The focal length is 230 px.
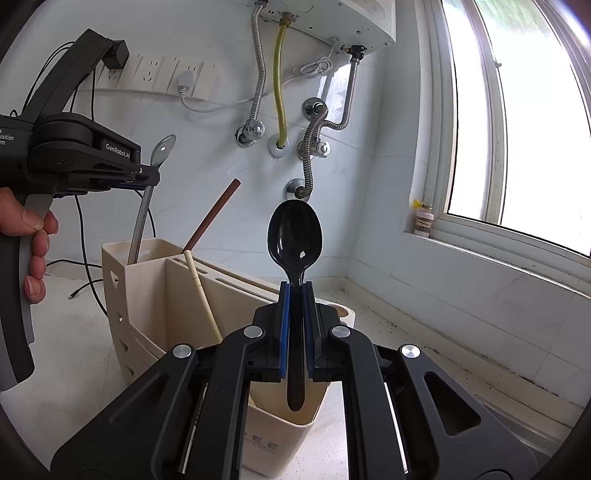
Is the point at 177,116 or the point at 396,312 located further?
the point at 396,312

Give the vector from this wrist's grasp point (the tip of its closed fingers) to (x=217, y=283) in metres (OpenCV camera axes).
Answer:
(-0.055, -0.001, 0.023)

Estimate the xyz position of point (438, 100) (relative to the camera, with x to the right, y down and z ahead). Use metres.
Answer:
(0.405, -0.372, 0.460)

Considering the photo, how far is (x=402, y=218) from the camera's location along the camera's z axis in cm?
50.9

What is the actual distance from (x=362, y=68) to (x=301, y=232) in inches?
25.30

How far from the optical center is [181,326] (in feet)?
0.554

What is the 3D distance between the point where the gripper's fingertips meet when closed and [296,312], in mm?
18

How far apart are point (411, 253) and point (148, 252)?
508 mm

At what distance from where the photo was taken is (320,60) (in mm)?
412

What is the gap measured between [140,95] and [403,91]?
2.148ft

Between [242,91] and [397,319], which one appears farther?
[397,319]

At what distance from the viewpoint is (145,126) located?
336 millimetres

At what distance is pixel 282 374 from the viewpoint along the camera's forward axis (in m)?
0.066

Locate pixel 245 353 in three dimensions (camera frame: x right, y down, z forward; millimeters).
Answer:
(-16, 40, 67)

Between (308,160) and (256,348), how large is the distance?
15.53 inches

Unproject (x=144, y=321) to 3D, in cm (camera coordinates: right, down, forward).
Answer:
(-12.8, 7.5, 15.3)

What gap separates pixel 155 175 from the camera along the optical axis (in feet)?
0.608

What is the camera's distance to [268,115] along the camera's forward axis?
17.36 inches

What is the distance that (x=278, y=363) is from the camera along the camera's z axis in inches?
2.66

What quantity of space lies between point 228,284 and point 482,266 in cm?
44.1

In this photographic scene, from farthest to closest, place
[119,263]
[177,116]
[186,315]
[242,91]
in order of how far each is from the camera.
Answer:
1. [242,91]
2. [177,116]
3. [186,315]
4. [119,263]

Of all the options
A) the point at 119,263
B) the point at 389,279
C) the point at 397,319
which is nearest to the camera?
the point at 119,263

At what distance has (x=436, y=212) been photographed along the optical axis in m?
0.490

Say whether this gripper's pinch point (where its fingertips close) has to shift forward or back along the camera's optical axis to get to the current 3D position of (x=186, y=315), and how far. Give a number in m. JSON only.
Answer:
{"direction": "forward", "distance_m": 0.036}

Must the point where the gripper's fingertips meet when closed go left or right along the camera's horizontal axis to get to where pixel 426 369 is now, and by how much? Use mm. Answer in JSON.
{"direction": "right", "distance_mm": 42}

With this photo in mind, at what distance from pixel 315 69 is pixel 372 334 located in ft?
1.948

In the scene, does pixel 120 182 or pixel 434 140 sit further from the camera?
pixel 434 140
